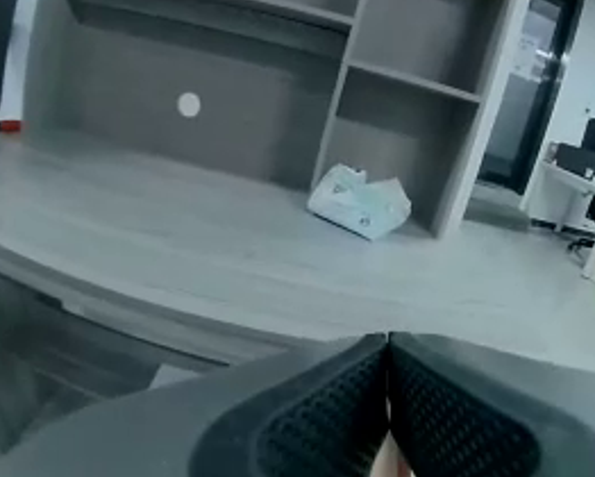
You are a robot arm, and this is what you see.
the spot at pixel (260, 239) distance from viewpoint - 492 mm
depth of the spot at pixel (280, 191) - 685 mm
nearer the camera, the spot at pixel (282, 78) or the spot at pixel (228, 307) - the spot at pixel (228, 307)
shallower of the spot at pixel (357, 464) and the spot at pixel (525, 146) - the spot at pixel (357, 464)
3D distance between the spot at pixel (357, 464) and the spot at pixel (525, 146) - 3866 mm
